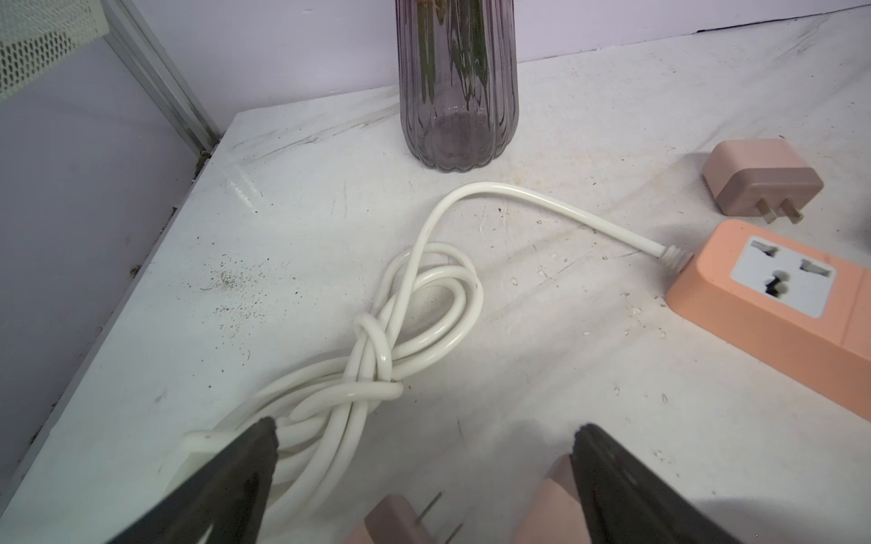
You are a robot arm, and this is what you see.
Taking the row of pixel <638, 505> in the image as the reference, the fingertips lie above it.
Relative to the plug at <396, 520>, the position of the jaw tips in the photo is higher.
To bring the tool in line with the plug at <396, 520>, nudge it left.
